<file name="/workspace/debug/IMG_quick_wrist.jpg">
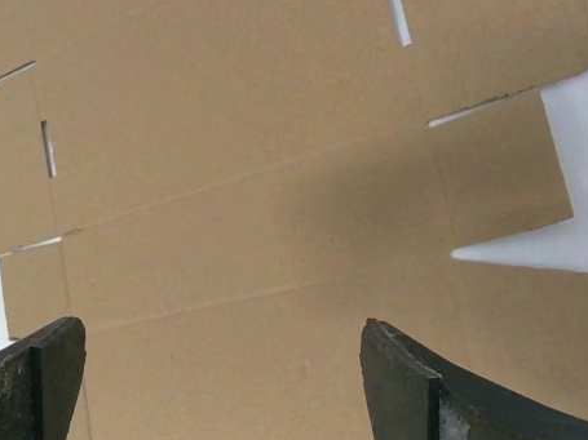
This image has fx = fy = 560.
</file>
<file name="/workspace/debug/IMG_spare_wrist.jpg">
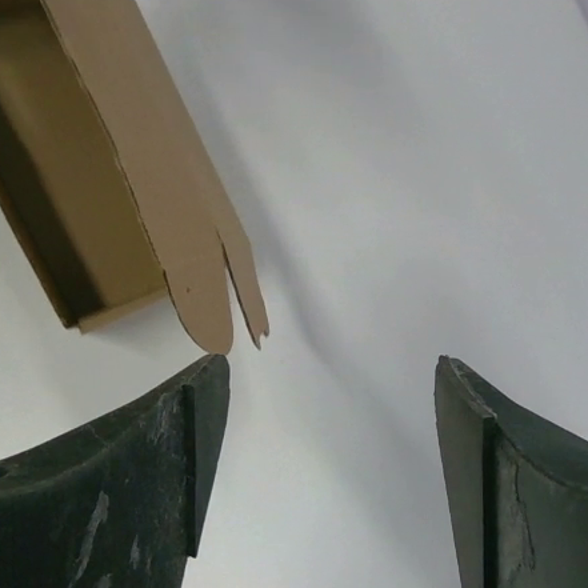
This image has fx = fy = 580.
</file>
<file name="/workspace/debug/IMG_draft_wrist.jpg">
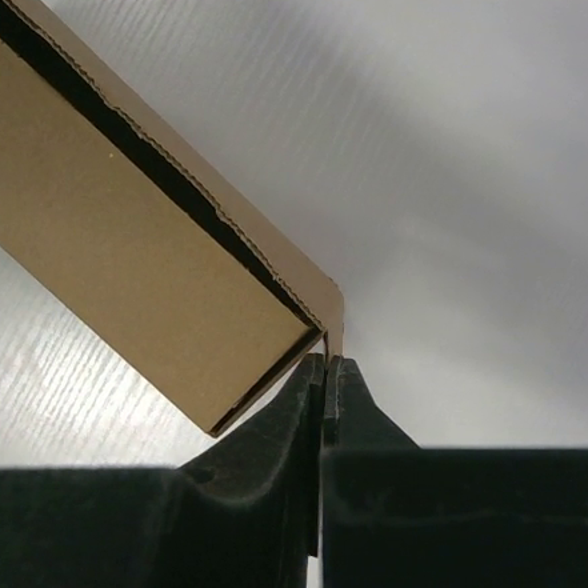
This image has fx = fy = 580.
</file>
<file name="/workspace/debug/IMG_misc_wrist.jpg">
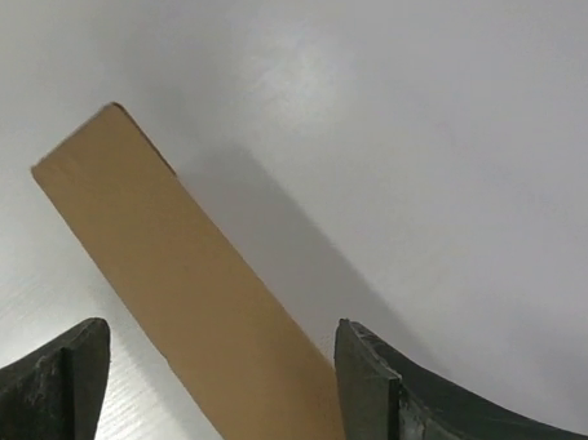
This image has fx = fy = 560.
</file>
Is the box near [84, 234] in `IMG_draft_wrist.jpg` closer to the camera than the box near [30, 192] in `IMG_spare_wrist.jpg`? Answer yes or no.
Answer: Yes
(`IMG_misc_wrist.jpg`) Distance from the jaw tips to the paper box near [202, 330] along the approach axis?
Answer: ~43 millimetres
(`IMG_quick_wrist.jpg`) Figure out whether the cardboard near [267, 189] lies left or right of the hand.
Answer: Right
